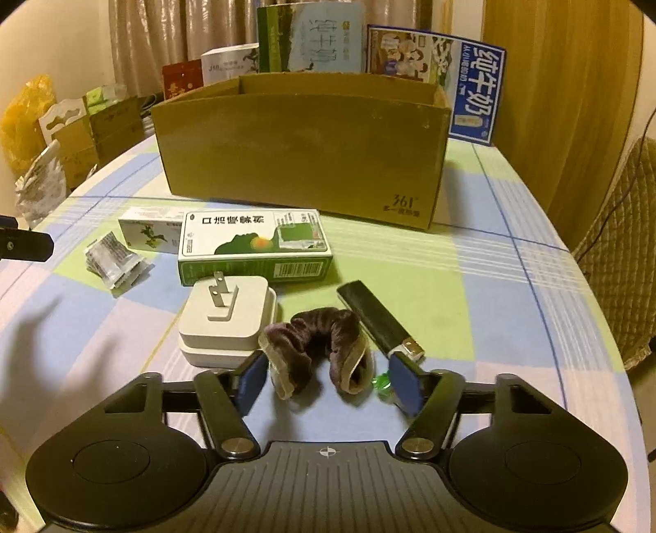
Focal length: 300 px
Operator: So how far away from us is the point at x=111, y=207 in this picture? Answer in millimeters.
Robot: 363
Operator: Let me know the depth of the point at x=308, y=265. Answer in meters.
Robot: 0.23
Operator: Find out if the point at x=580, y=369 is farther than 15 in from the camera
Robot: no
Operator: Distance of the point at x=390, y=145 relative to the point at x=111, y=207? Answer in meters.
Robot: 0.39
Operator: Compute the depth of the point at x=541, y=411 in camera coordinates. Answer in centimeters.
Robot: 6
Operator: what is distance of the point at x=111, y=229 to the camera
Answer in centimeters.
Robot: 32
